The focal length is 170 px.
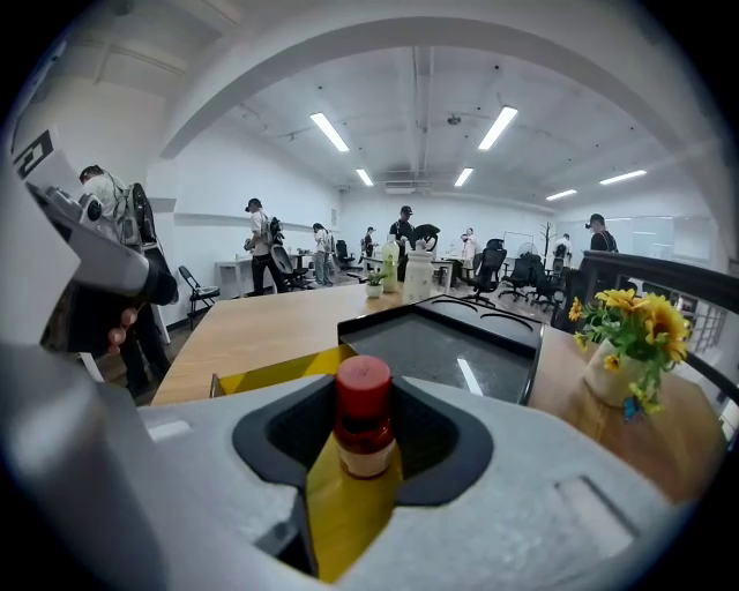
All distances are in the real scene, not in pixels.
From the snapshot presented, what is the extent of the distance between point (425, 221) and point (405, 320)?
5.818 metres

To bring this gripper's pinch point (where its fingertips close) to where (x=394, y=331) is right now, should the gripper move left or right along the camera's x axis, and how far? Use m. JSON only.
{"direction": "right", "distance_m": 0.043}

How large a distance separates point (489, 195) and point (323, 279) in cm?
568.6

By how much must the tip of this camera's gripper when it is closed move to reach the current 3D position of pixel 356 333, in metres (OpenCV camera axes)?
(-0.008, -0.001, 0.122)

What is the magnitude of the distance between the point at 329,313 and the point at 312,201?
16.548 feet

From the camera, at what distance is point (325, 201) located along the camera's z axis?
504.1 centimetres

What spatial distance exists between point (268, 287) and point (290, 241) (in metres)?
1.269

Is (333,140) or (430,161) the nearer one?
(333,140)

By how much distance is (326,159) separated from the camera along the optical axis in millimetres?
3830

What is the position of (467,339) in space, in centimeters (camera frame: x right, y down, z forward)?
(13.0, 6.1, 20.7)

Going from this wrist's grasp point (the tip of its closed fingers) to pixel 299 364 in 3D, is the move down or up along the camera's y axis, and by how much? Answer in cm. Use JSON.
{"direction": "down", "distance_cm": 3.0}

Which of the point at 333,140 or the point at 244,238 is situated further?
the point at 244,238

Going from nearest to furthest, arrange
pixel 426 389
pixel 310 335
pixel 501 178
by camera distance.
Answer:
pixel 426 389
pixel 310 335
pixel 501 178

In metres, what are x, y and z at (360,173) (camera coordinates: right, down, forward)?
(-0.176, -3.065, 3.944)

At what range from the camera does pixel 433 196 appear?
5020 millimetres

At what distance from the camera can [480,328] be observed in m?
0.208

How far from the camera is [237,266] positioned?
219.8 centimetres

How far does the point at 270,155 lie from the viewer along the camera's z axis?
2.812 metres

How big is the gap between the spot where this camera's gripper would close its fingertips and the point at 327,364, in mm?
120

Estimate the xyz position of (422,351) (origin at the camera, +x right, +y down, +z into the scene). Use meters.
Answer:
(0.062, 0.066, 0.190)

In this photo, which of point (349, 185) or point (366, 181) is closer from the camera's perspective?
point (366, 181)

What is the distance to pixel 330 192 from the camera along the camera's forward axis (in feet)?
17.261

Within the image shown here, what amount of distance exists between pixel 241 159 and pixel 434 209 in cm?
524.3

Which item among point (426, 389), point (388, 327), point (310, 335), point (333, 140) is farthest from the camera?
point (333, 140)

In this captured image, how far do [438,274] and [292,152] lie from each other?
15.400 feet

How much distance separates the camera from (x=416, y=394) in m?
0.075

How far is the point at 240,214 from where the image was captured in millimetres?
2578
